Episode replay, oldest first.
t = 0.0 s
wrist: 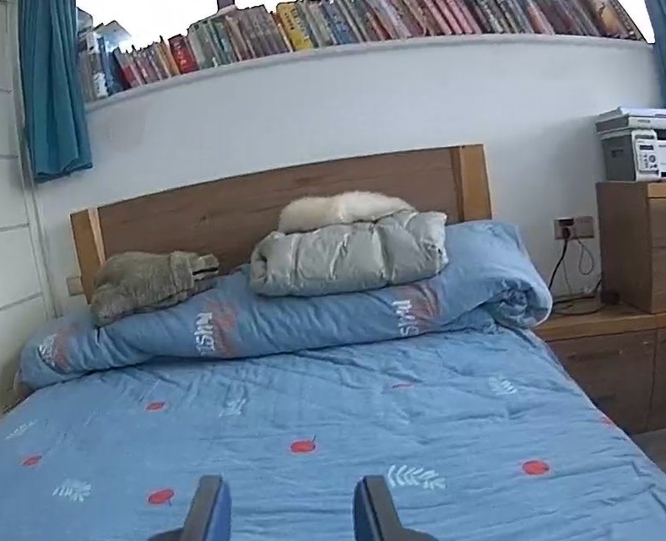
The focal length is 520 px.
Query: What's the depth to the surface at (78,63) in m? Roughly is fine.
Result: Roughly 1.8 m.
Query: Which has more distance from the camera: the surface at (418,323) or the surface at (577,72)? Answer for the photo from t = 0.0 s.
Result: The surface at (577,72).
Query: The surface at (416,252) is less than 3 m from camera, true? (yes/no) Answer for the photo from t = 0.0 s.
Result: Yes.
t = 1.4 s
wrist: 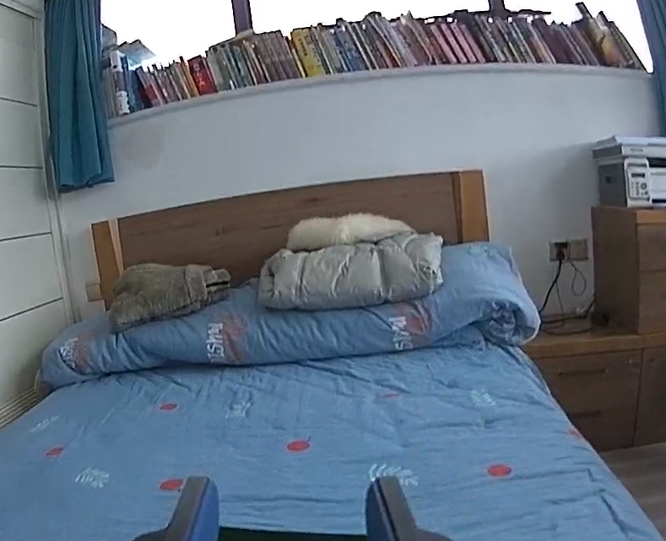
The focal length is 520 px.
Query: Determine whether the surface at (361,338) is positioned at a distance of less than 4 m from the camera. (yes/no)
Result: Yes.
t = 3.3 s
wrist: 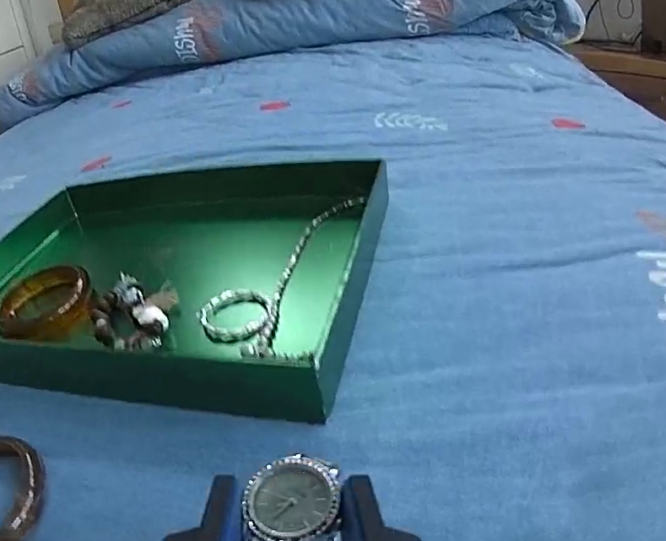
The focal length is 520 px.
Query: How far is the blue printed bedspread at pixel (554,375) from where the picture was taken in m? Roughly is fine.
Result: Roughly 0.2 m.
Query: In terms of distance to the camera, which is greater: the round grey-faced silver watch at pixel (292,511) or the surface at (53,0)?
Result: The surface at (53,0).
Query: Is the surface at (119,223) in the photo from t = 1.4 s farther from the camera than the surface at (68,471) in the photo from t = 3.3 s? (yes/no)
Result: Yes.
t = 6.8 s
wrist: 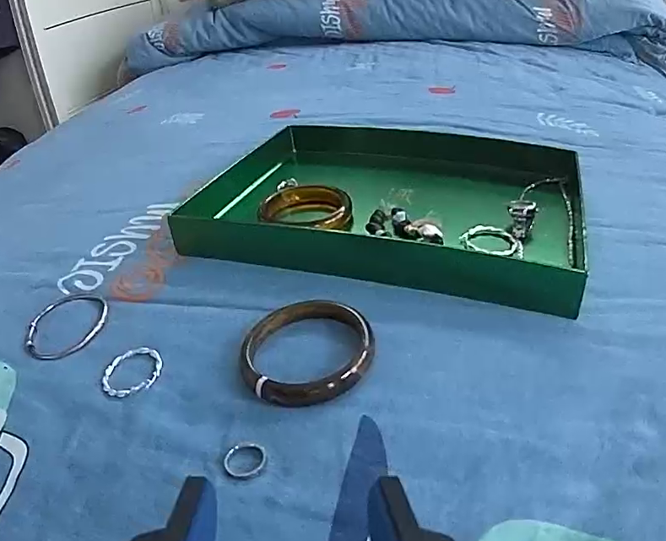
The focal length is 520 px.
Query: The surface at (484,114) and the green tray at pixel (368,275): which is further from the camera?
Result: The surface at (484,114).
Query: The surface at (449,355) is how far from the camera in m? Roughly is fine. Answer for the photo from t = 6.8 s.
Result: Roughly 0.3 m.
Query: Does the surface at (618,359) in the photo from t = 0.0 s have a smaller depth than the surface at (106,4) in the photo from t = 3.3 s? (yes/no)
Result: No.
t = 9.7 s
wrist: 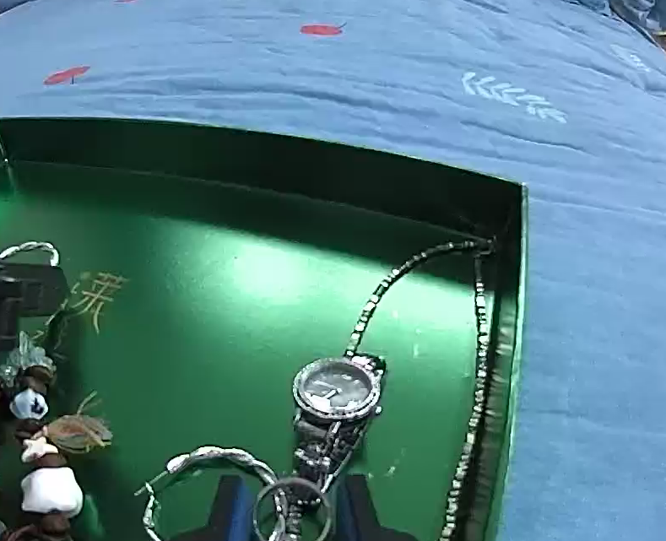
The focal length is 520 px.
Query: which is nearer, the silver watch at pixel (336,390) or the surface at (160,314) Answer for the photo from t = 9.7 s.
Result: The silver watch at pixel (336,390).
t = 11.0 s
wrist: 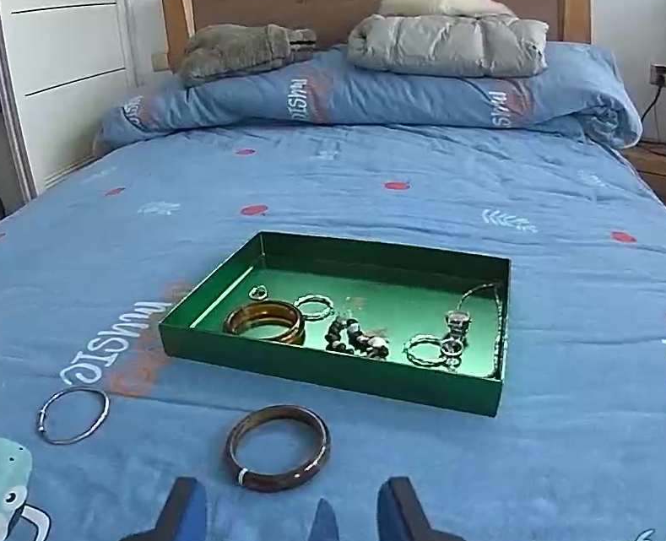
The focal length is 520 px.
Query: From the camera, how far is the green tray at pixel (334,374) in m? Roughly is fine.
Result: Roughly 0.4 m.
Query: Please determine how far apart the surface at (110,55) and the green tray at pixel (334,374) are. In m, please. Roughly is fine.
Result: Roughly 2.0 m.
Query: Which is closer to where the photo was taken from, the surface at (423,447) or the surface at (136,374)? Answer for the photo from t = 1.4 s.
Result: The surface at (423,447).
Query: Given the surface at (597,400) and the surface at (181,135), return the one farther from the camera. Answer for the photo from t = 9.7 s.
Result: The surface at (181,135).
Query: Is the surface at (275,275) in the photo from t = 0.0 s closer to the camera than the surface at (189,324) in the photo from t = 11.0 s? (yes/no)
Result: No.
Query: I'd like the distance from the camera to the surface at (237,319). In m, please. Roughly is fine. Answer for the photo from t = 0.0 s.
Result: Roughly 1.4 m.
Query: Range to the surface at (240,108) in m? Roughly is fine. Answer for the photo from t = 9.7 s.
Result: Roughly 0.3 m.
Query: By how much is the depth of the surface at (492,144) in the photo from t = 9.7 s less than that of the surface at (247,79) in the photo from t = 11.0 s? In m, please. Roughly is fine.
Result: 1.1 m.
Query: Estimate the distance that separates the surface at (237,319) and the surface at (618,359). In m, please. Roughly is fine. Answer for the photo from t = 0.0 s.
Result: Roughly 1.2 m.
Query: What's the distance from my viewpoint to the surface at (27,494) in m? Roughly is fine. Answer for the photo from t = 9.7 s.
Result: Roughly 0.1 m.
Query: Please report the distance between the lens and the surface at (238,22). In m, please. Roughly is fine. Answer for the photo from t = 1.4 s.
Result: Roughly 2.1 m.
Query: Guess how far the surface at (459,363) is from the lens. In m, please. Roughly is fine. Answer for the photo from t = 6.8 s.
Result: Roughly 0.3 m.
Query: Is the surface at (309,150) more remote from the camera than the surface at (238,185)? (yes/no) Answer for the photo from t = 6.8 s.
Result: Yes.
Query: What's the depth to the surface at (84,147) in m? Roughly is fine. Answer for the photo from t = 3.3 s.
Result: Roughly 0.7 m.
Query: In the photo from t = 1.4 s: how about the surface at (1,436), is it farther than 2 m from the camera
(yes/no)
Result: No.
